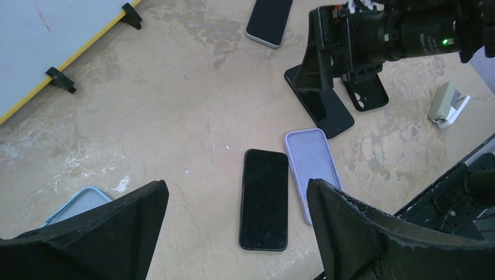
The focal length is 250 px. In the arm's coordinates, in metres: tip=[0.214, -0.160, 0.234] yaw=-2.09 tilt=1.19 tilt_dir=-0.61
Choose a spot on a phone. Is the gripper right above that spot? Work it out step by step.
Phone: at (265, 177)
Where the gripper would land: (211, 213)
Gap right in the picture ~ 0.077 m
Gap up in the picture ~ 0.052 m
Picture right, in the arm's axes = (cos(yaw), sin(yaw)) = (cos(-2.09), sin(-2.09)) = (-0.496, -0.868)
Picture up, in the arm's axes = (-sin(yaw), cos(yaw)) = (0.868, -0.496)
Move = gap right * picture right + gap up * picture up = 0.077 * (-0.496, -0.868) + 0.052 * (0.868, -0.496) = (0.007, -0.093) m
Goal = tip + move = (0.214, -0.160) + (0.007, -0.093) = (0.221, -0.253) m
Distance to move = sqrt(0.007**2 + (-0.093)**2) = 0.093 m
Lined up (within 0.02 m)? 0.093 >= 0.02, so no
